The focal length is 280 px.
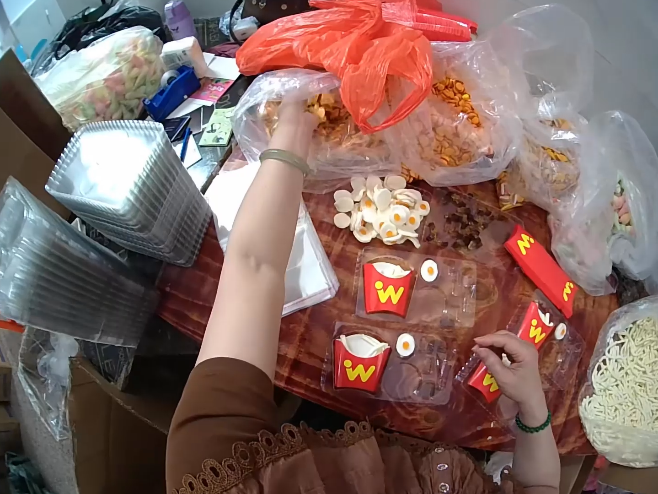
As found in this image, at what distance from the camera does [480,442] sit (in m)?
0.350

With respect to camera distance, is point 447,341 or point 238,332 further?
point 447,341

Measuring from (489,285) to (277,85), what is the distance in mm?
472

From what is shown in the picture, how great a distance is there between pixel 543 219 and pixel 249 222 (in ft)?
1.852

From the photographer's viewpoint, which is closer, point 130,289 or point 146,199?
point 146,199

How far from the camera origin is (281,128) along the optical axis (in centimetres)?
36.9

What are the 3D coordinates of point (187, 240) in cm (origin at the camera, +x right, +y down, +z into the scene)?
(-22.7, -1.1, 40.6)

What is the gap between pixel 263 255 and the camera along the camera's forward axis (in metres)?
0.306

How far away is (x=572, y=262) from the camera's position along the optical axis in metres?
0.389

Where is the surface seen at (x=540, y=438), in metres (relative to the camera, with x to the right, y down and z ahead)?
(0.289, 0.273, 0.238)

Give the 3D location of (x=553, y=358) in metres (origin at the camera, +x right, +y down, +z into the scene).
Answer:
(0.432, 0.220, 0.384)

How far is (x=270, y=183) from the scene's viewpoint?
12.85 inches

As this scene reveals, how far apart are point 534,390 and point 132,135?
2.013 ft

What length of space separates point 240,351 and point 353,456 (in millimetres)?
136

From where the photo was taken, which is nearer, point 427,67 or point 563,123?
point 427,67

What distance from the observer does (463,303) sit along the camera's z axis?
16.45 inches

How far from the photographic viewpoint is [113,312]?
12.17 inches

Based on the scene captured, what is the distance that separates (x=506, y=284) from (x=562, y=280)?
0.132 m

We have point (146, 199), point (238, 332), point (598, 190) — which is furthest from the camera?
point (598, 190)

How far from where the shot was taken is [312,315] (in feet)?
1.422

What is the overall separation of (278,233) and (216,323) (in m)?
0.128

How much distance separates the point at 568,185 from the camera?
389 mm

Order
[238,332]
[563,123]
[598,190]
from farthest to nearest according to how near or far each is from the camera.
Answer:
[563,123]
[598,190]
[238,332]
